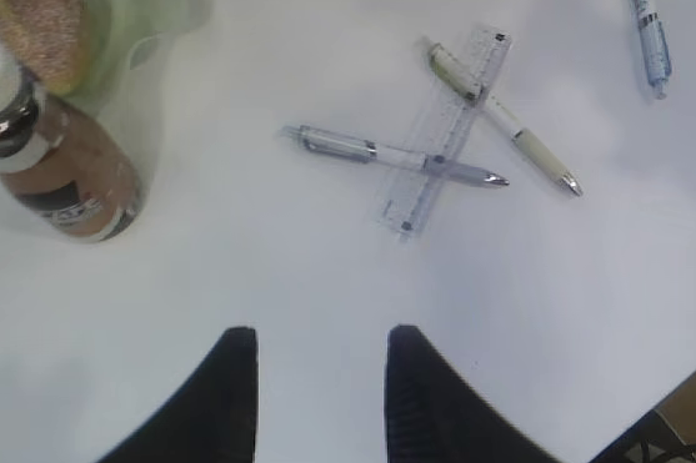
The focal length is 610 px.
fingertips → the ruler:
311 millimetres
